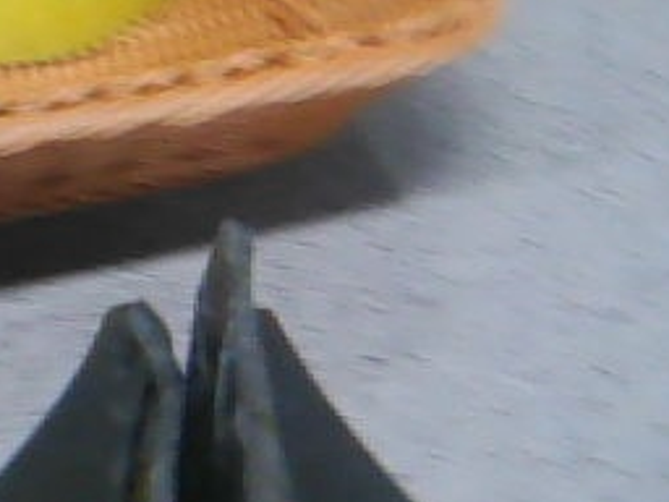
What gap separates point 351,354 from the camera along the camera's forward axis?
328 mm

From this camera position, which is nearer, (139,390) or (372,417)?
(139,390)

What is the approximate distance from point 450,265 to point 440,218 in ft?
0.06

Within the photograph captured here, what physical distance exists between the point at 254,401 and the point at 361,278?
0.25 m

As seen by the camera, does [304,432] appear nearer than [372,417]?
Yes

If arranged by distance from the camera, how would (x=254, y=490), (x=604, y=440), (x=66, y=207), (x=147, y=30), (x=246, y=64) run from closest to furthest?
(x=254, y=490) < (x=246, y=64) < (x=604, y=440) < (x=66, y=207) < (x=147, y=30)

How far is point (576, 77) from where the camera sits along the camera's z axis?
406 millimetres

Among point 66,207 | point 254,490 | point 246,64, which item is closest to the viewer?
point 254,490

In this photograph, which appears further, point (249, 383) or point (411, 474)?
point (411, 474)

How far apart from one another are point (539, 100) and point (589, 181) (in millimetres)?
36

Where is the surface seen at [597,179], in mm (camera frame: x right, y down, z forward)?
(75, -21, 377)

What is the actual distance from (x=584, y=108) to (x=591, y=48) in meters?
0.03

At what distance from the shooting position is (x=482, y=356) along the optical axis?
0.33 meters

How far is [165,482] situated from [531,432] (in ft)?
0.76

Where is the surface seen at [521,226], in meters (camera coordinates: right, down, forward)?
(0.051, -0.007, 0.362)

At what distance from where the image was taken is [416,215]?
36.2 cm

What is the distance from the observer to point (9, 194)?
1.054ft

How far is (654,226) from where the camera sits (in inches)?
14.40

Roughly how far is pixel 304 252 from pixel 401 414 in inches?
2.16

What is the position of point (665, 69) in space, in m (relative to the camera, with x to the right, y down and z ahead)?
(0.103, -0.057, 0.412)

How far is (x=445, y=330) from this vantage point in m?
0.34

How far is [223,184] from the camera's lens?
0.36 m

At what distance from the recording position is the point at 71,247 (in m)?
0.34
